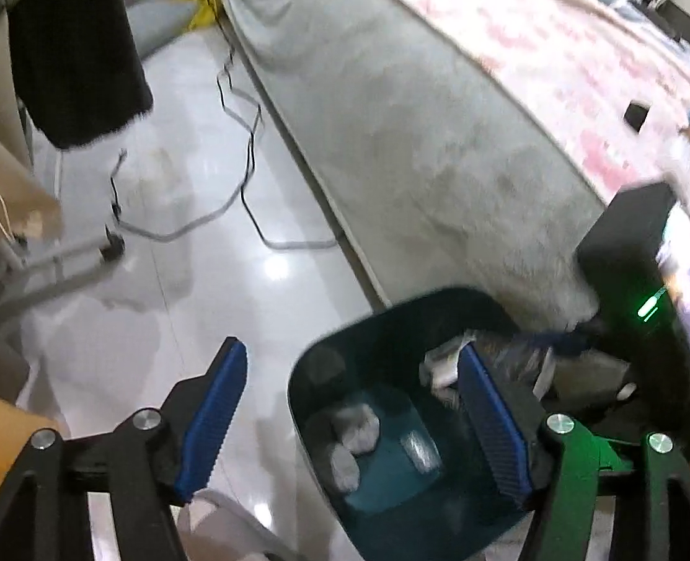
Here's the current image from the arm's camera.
Question: Quick one: depth of the point at <625, 349>?
Answer: Approximately 10.0cm

Question: Quick one: depth of the point at <409, 183>?
Answer: Approximately 39.8cm

Question: Quick one: depth of the point at <231, 241>?
Answer: Approximately 66.4cm

Question: Quick one: depth of the point at <423, 4>?
Answer: Approximately 36.1cm

Question: Quick one: depth of the point at <514, 281>?
Answer: Approximately 30.8cm

Question: Quick one: depth of the point at <41, 201>?
Answer: Approximately 29.0cm

Question: From the camera's point of view, is the point at <636, 376> more than 6cm away?
Answer: Yep

Question: What's the distance between the point at <409, 183> and the point at <41, 201>?
Answer: Approximately 39.5cm

